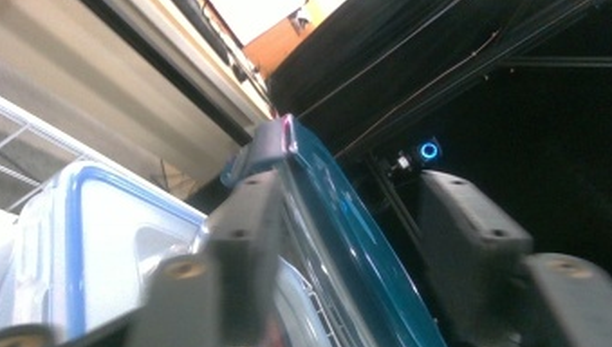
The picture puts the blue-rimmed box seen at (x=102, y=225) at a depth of 0.13 meters.
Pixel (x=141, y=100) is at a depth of 1.50 meters.
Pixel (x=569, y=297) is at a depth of 0.06 meters.
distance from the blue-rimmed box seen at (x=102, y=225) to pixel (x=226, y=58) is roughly 1.57 meters
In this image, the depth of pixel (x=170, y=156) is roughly 1.75 meters.
